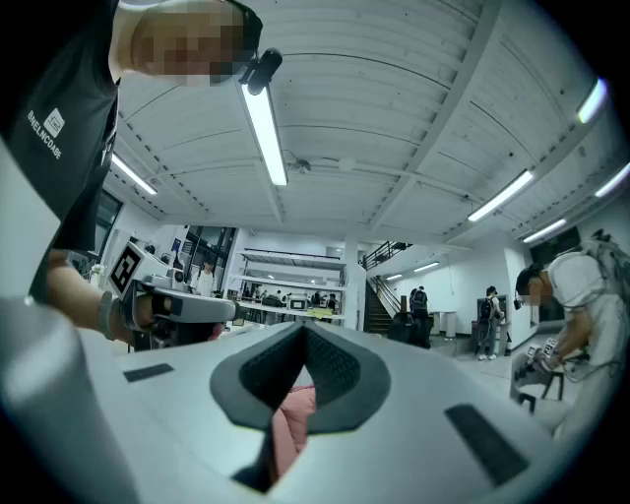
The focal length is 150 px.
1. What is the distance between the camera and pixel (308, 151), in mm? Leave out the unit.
1595
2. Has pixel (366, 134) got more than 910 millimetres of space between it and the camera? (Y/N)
Y
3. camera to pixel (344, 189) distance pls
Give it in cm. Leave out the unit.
215.8
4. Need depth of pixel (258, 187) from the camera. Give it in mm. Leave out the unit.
2283
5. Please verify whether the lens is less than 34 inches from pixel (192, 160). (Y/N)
N
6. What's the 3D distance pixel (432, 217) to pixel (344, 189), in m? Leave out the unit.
1.897
